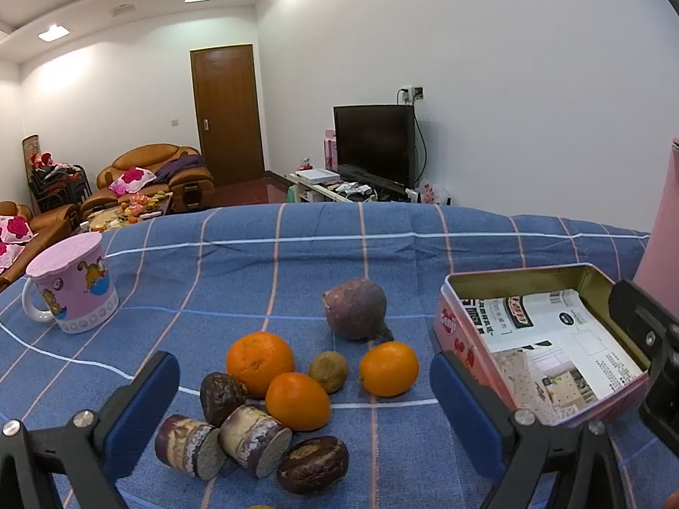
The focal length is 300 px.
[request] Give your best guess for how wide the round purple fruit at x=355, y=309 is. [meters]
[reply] Looks like 0.047 meters.
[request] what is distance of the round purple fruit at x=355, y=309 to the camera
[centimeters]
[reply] It's roughly 21.5 centimeters from the lens.
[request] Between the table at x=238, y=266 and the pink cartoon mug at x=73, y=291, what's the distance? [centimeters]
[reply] About 18.2 centimeters.
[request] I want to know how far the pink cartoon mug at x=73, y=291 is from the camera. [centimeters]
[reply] The depth is 23.9 centimeters.
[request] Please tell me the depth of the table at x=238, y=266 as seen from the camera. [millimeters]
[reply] It's roughly 317 millimeters from the lens.
